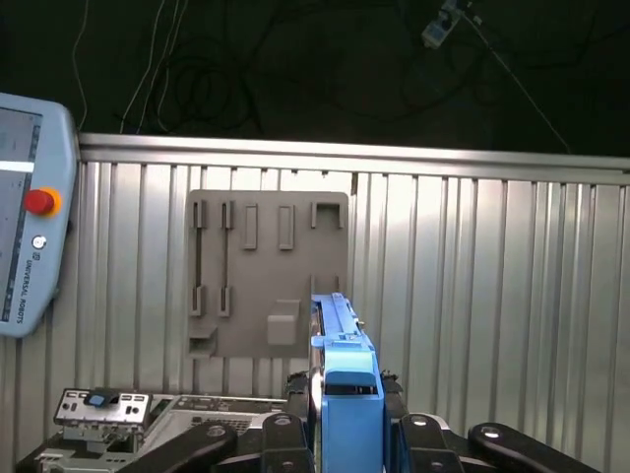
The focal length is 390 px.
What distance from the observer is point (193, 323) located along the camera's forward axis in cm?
50.0

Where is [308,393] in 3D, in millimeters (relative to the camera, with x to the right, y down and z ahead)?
(-2, 56, 143)

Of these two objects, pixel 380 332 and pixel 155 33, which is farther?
pixel 155 33

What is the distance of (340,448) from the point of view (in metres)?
0.129

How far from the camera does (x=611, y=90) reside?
1.343m

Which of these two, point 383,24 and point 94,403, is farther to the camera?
point 383,24

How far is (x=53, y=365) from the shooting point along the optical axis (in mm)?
516

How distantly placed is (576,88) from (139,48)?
1.536 meters

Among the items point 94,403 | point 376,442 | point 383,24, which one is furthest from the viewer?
point 383,24

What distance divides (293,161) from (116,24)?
126.3 centimetres

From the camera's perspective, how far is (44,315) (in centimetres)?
51.4

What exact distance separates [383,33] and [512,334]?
1.168 metres

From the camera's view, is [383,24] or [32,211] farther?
[383,24]

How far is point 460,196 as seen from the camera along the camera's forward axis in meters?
0.516

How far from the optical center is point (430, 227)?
20.31 inches

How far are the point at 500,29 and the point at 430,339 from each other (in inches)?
50.43

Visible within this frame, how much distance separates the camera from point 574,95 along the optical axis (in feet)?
4.403

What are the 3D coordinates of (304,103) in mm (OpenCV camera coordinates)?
(-35, -473, 1342)

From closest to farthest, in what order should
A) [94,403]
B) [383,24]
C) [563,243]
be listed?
[94,403], [563,243], [383,24]

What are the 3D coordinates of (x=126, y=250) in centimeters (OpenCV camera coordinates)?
(-25.0, 1.3, 51.3)

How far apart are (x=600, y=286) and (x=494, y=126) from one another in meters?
0.976

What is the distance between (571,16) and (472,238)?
4.305 ft

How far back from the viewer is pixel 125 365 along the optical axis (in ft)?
1.694
